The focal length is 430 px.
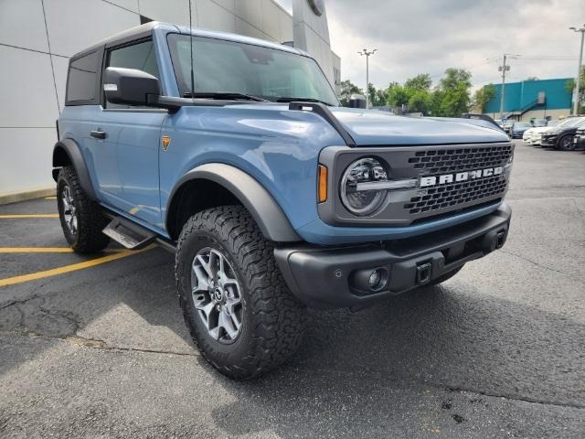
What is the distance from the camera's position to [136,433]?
1.95 metres

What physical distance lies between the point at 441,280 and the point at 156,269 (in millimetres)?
2601

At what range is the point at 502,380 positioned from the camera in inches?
91.3

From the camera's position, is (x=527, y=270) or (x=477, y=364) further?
(x=527, y=270)

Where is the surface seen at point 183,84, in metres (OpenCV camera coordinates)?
(-0.70, -0.87, 2.75)

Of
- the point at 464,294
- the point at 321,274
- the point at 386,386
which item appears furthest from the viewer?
the point at 464,294

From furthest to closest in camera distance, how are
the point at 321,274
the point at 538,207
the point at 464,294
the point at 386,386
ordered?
the point at 538,207, the point at 464,294, the point at 386,386, the point at 321,274

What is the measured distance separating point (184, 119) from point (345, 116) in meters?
0.99

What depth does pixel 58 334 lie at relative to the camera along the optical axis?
287 cm

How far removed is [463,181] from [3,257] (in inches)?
184

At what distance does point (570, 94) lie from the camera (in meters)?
72.7

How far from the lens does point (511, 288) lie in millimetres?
3584

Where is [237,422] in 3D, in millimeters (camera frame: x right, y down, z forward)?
(-261, 960, 2016)

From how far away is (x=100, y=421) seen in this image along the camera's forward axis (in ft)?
6.66

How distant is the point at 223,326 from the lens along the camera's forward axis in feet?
7.71

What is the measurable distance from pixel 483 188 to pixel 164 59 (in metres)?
2.19

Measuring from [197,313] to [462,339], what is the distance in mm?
1687

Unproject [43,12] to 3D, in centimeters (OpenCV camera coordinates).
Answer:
(-526, -437, 901)

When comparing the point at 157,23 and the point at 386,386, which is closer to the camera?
the point at 386,386

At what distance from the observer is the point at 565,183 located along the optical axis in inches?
372

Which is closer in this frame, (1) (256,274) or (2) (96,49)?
(1) (256,274)

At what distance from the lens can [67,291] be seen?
3602 mm

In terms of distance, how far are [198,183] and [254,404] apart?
126cm
